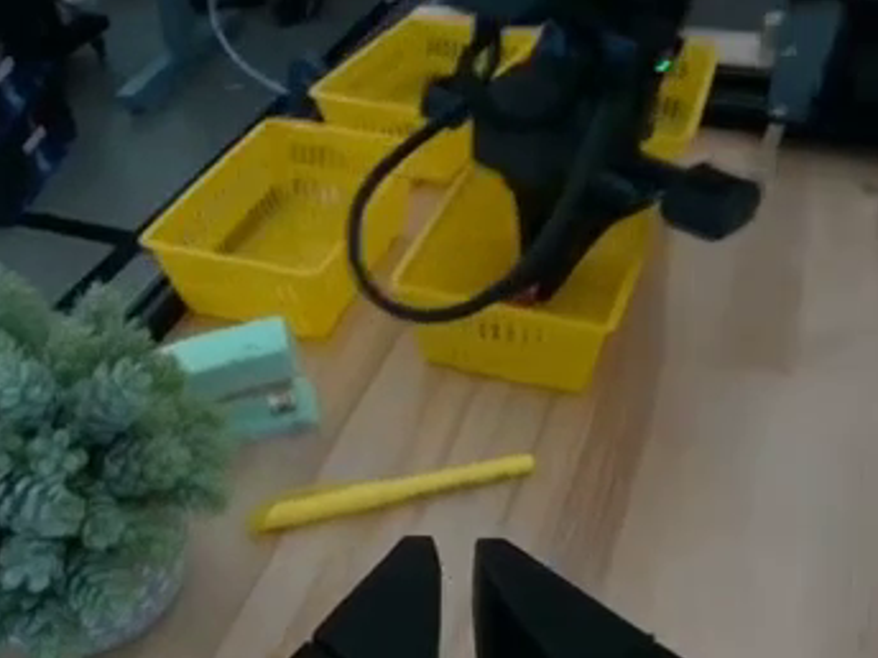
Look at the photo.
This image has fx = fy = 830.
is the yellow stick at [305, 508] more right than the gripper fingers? nope
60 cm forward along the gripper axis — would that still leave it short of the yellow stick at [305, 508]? nope
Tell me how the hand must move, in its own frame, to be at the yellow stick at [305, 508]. left 5.1 cm, then down 10.3 cm, then forward 24.8 cm
